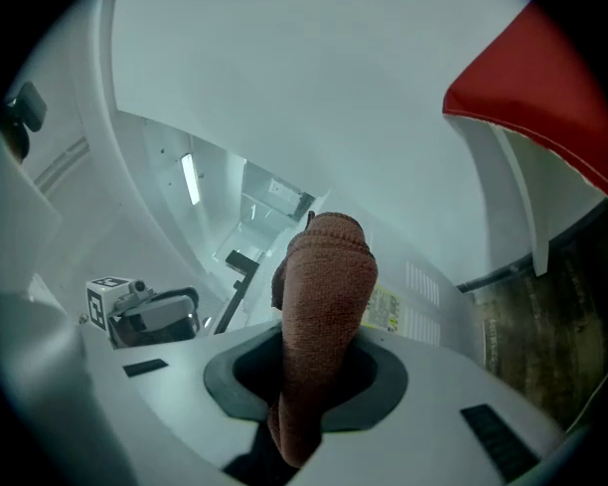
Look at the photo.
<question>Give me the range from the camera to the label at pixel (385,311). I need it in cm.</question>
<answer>16.4</answer>
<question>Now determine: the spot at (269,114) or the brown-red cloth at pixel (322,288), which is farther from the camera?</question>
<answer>spot at (269,114)</answer>
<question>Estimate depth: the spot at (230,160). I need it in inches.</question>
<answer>106.2</answer>
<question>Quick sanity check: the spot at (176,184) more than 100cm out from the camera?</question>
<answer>yes</answer>
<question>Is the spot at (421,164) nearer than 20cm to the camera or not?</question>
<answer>no</answer>
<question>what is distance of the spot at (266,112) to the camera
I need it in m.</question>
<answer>0.310</answer>
